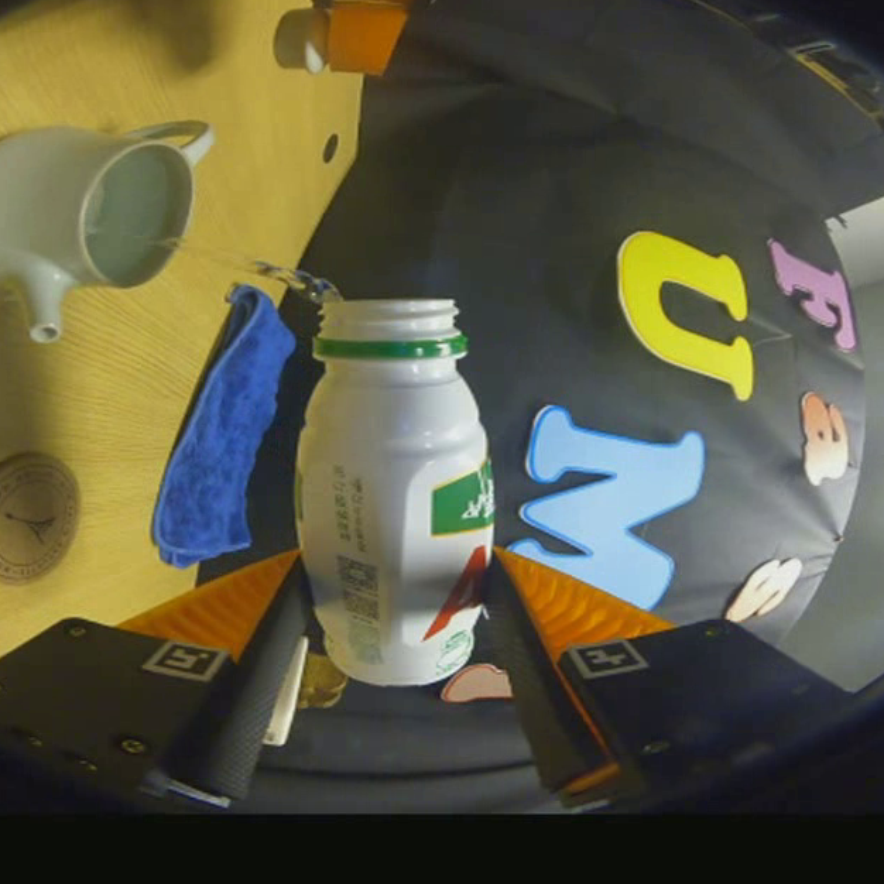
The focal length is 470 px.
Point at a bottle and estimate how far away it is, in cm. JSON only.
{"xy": [394, 469], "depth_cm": 10.5}
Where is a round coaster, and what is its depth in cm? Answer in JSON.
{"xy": [24, 497], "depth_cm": 16.4}
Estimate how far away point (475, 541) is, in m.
0.120
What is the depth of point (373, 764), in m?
0.411
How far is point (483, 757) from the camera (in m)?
0.403
